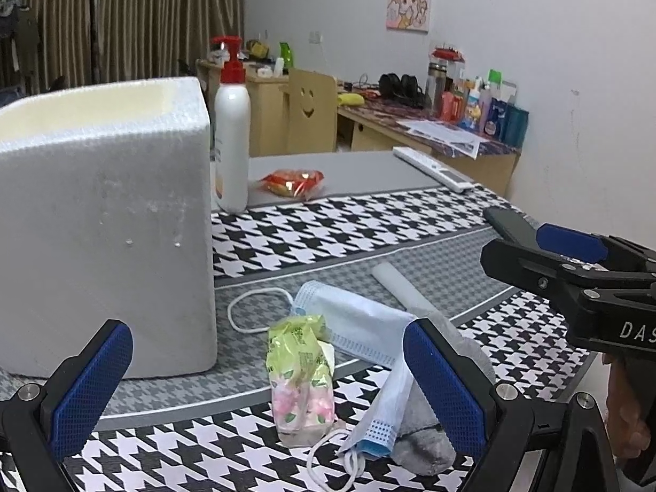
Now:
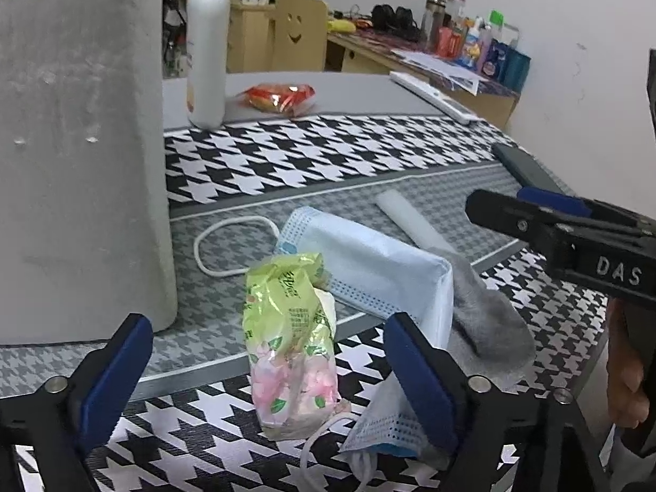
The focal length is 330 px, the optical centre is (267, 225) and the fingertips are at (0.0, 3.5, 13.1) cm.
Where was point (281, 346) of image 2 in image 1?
[292, 376]
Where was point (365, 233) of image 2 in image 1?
[357, 299]
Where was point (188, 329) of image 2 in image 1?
[225, 371]
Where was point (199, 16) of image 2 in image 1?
[225, 118]
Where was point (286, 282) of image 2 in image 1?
[296, 335]
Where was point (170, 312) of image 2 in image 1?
[213, 358]
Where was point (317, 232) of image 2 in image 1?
[320, 300]
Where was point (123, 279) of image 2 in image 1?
[186, 333]
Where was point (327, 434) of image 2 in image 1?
[327, 444]
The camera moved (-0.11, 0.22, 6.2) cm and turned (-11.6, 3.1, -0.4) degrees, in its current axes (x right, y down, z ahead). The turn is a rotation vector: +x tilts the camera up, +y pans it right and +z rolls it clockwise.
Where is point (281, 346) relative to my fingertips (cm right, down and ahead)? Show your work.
In image 1: (292, 376)
Lens distortion: too large to triangulate
Depth by eye ≈ 11.5 cm
Right of the camera ≈ 0.5 cm
Down from the camera ≈ 4.4 cm
From the fingertips = (right, down, depth) - fingertips = (0.5, 4.4, 11.5) - (0.0, 3.5, 13.1) = (0.5, 0.9, -1.6) cm
Between the fingers? yes
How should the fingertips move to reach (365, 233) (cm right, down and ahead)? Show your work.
In image 1: (357, 299)
Lens distortion: small
Corrected for the turn = (357, 299) rotated by (11.6, -3.1, 0.4) degrees = (336, 231)
Disparity in x = 336 - 365 = -29 px
Pixels from centre = 336 - 267 = 69 px
Depth = (focal length * move right - pixels from centre * move ahead) / disparity = (330 * (-0.11) - 69 * 6.2) / (-29) = (-36.3 - 427.8) / (-29) = -464.1 / (-29) = 16.0 cm
Right of the camera = (x - centre x) * depth / focal length = (365 - 267) * 16.0 / 330 = 4.8 cm
Down from the camera = (y - centre y) * depth / focal length = (233 - 225) * 16.0 / 330 = 0.4 cm
From the fingertips = (right, down, depth) - fingertips = (4.8, 0.4, 16.0) - (0.0, 3.5, 13.1) = (4.8, -3.1, 2.9) cm
Between the fingers? no
